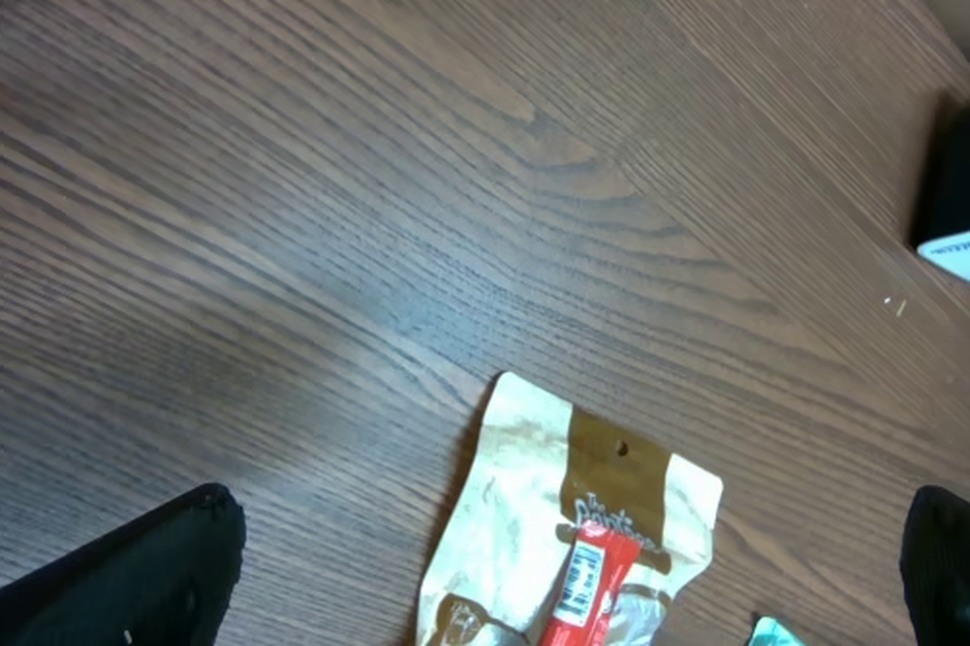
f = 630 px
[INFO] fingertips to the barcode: 20.0cm
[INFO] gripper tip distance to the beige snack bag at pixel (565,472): 19.6cm
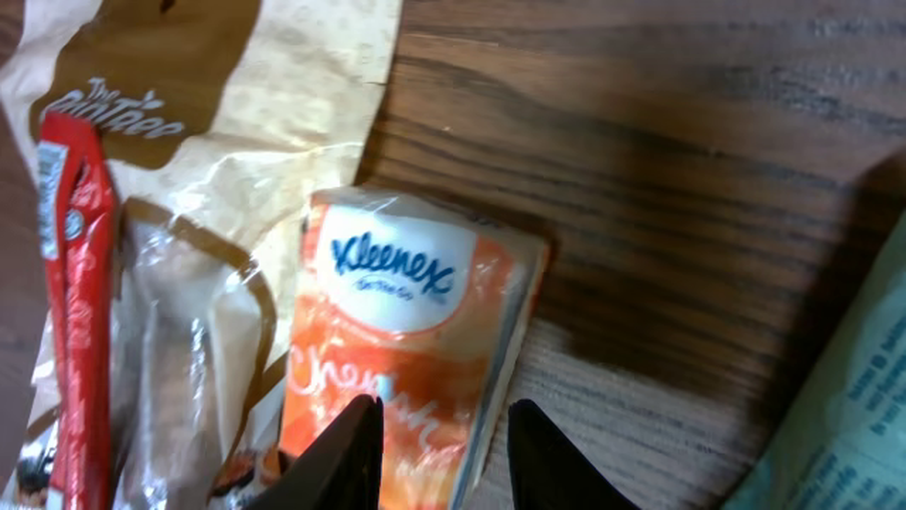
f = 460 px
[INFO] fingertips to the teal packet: 6.4cm
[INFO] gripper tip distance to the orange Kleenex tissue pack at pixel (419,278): 3.1cm
